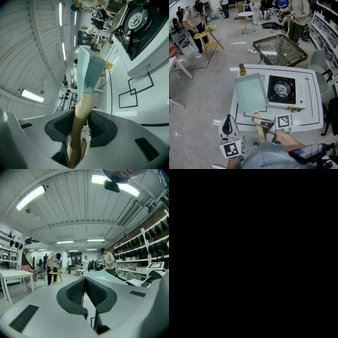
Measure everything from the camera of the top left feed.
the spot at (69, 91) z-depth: 320 cm
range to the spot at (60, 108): 18 cm
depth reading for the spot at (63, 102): 297 cm
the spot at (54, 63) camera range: 276 cm
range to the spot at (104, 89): 211 cm
